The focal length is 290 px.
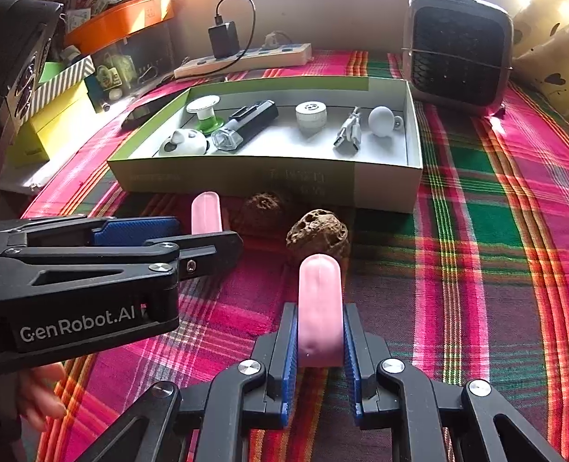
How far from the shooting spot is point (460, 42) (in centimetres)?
19.2

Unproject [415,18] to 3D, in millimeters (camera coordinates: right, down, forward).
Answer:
(121, -213, 202)

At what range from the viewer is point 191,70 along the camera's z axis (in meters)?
0.450

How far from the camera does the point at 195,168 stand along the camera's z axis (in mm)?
184

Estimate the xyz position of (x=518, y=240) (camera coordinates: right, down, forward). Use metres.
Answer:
(0.146, 0.005, 0.135)

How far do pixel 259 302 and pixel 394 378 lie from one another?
0.279 feet

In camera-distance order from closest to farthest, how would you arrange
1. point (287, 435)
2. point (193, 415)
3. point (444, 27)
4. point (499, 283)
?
point (193, 415)
point (287, 435)
point (499, 283)
point (444, 27)

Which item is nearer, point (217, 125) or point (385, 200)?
point (385, 200)

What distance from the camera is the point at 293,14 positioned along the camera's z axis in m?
0.468

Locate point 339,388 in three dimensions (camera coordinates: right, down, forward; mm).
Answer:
(22, 66, 106)

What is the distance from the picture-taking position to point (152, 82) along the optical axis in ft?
1.782

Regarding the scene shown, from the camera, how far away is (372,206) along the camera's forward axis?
0.167 meters

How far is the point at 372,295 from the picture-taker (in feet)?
0.436

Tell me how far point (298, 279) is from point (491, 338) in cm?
10.4

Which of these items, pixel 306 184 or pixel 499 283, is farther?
pixel 306 184

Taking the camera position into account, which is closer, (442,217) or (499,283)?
(499,283)

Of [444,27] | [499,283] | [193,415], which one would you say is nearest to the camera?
[193,415]

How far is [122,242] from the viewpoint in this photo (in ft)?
0.458

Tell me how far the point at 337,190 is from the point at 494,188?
0.122m

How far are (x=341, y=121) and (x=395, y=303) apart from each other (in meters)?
0.181

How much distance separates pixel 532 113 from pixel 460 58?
0.577ft

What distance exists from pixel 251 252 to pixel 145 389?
9.7 centimetres

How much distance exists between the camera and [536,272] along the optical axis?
0.118m
